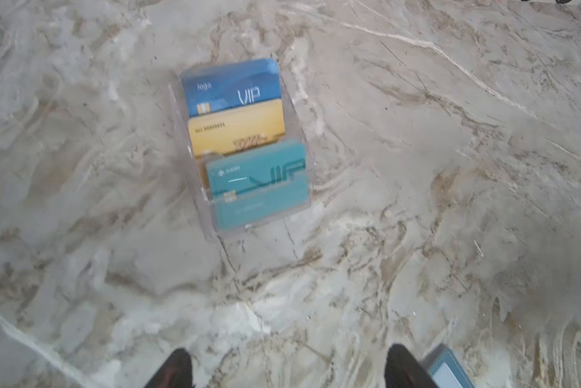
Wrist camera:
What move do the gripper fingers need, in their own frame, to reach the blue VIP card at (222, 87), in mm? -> 52 millimeters to the left; 25 millimeters up; 230 millimeters forward
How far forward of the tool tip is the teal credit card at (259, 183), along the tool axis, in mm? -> 197 millimeters
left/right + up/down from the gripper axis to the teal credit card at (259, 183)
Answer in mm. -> 21 millimeters to the left; 46 millimeters down
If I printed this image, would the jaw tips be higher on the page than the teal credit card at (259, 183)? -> no
